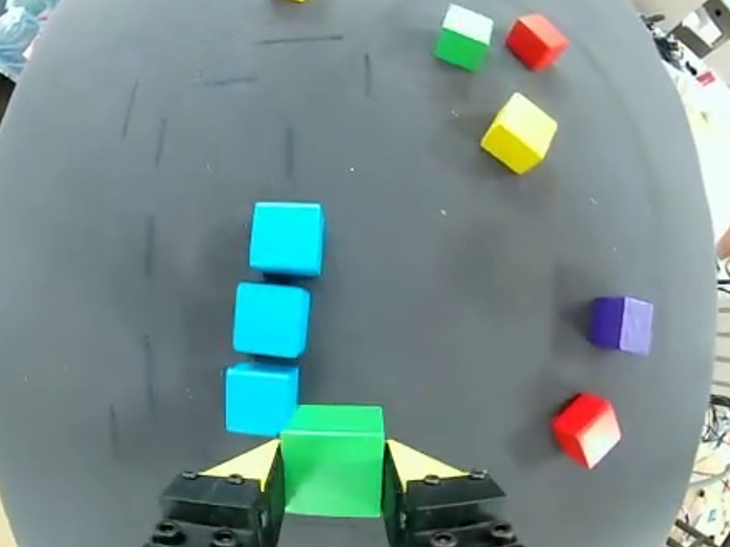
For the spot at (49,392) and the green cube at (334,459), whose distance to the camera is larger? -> the spot at (49,392)
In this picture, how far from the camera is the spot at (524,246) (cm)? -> 19.2 cm
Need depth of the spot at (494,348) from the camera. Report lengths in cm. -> 18.4 cm
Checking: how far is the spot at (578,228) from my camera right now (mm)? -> 196 mm
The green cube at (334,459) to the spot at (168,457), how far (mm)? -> 142 mm
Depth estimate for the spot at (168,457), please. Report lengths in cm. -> 16.5 cm
